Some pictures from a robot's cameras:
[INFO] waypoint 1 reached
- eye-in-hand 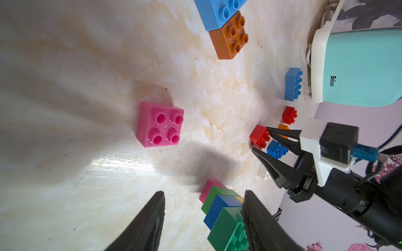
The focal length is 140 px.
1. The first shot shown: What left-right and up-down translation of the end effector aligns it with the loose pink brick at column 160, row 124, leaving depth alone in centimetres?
Left: 3.2 cm; up: 3.7 cm.
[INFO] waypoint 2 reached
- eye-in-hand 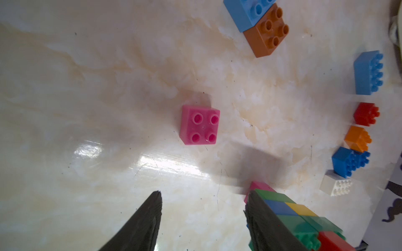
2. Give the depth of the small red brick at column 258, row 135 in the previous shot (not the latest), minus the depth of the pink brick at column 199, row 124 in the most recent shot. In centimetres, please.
14.0 cm.
